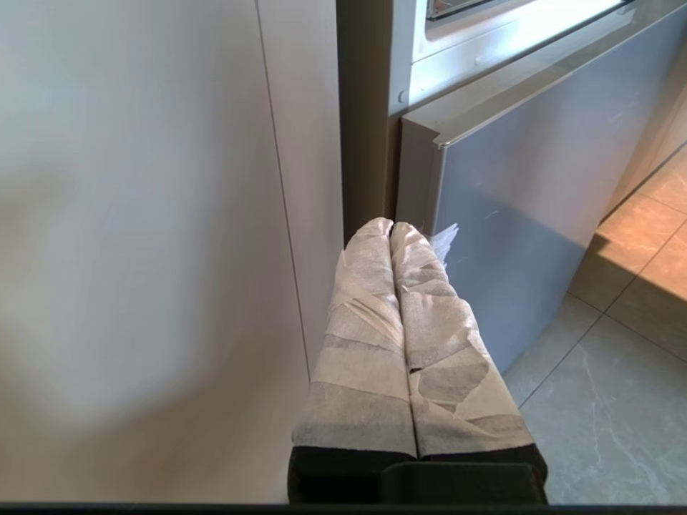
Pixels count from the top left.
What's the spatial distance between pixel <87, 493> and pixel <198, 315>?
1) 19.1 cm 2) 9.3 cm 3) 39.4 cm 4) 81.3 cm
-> 1)
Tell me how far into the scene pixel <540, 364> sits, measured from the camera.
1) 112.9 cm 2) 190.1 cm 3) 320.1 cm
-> 1)
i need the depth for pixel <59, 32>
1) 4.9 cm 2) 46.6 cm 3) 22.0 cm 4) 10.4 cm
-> 3)
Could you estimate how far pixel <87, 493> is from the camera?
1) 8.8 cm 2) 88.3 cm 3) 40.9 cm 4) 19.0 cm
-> 3)
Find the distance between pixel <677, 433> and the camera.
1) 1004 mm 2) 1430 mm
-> 1)
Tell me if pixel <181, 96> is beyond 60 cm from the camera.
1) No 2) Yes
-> 1)
